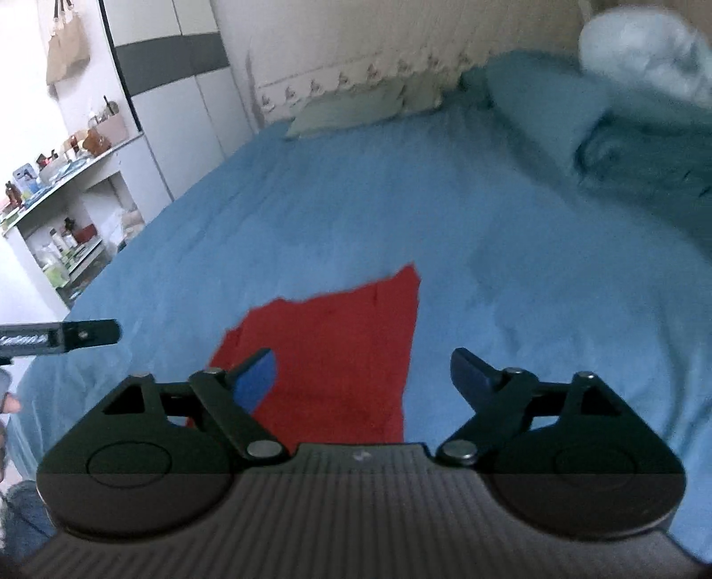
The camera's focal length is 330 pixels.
(1) How far is the wardrobe seen at [178, 100] away from the surface at [406, 189]? Report lengths in cm. A rough figure will do. Reply in plain English.
Solution: My estimate is 137 cm.
(2) What's the z-distance of the wardrobe seen at [178, 100] from the camera? Report lengths in cm. A rough figure will do. Reply in plain English.
Solution: Approximately 126 cm.
(3) Guess how far the surface at [78, 250] is from the lens. Report lengths in cm. A rough figure will do. Reply in plain English.
Solution: The surface at [78, 250] sits about 109 cm away.
(4) Which is nearer to us in this shot, the surface at [392, 108] or the surface at [390, 369]? Reply in plain English.
Solution: The surface at [390, 369], I think.
